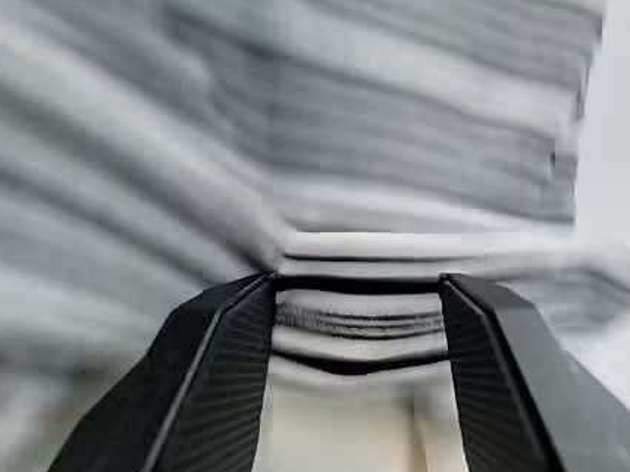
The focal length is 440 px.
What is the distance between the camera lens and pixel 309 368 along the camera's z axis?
10.3 cm

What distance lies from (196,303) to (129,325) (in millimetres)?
21

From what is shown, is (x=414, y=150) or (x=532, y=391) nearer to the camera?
(x=532, y=391)

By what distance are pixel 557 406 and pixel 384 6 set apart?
114mm

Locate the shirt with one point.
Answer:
(263,56)

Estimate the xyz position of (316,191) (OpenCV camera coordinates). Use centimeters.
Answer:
(0.1, -1.1, 11.2)

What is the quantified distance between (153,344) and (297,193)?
2.10 inches

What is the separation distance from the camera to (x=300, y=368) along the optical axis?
10.2cm

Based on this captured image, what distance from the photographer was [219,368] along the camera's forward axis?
6.8 cm

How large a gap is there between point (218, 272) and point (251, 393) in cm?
2.9

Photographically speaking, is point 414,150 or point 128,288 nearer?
point 128,288

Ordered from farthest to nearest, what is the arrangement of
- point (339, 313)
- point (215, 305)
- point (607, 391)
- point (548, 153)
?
point (548, 153) → point (339, 313) → point (215, 305) → point (607, 391)

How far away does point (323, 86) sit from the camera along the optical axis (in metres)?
0.116

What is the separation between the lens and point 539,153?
0.478 feet

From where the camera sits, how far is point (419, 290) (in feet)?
0.369

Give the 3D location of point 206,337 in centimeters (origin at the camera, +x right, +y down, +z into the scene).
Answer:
(-1.6, 1.5, 6.9)

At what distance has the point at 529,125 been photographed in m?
0.145

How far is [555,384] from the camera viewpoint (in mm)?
56
